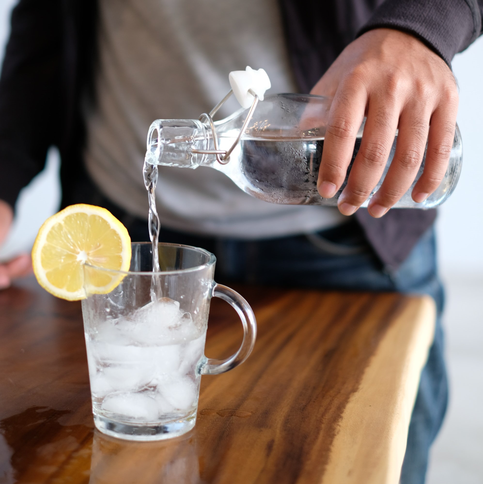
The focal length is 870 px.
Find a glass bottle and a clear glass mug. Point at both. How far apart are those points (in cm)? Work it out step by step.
Glass bottle: pixel (274, 151), depth: about 58.0 cm
Clear glass mug: pixel (154, 341), depth: about 50.8 cm
Offset in the image plane: about 13.9 cm
Depth offset = 58.0 - 50.8 = 7.2 cm
Straight-line distance = sqrt(offset in the image plane^2 + depth offset^2) = sqrt(13.9^2 + 7.2^2) = 15.7 cm
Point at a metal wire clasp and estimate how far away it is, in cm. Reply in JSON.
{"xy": [209, 118], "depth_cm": 56.1}
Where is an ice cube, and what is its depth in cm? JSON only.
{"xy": [132, 406], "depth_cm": 51.2}
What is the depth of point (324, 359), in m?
0.629
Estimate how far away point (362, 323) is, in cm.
71.5
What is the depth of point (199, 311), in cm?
52.9
